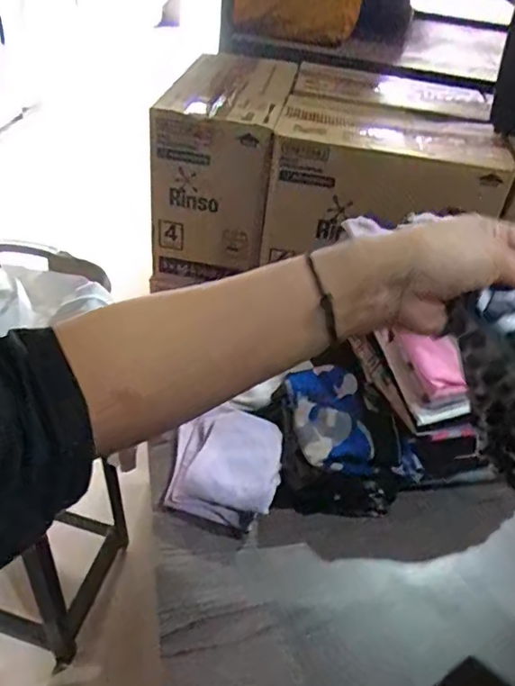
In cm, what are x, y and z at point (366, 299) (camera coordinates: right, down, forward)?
(6.2, -2.5, 31.1)

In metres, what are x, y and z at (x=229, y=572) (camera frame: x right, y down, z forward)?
(-0.032, 0.256, 0.618)

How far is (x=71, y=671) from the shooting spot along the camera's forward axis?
47.97 inches

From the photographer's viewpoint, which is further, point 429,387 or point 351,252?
point 429,387

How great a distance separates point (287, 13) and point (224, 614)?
1292 mm

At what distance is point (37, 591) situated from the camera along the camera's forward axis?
1.278 metres

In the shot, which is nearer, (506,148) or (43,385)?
(43,385)

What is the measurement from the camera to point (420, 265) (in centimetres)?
30.3

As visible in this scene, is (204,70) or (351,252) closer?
(351,252)

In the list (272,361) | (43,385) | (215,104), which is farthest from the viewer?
(215,104)

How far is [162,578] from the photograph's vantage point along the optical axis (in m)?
0.604

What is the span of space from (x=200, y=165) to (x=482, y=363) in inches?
29.37

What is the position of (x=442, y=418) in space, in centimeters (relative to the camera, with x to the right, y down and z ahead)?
(21.4, 8.7, 63.9)

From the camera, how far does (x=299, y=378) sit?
2.528 ft

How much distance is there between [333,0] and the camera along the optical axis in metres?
1.292

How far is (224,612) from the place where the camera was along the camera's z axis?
23.14 inches

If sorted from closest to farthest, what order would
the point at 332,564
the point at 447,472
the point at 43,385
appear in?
the point at 43,385, the point at 332,564, the point at 447,472

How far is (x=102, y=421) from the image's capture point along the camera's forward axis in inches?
11.93

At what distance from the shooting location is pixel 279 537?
2.150 feet

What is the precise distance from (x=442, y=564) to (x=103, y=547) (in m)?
0.945

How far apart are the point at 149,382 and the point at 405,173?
2.411 feet

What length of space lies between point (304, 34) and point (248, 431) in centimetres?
106.6

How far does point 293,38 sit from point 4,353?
128.6cm
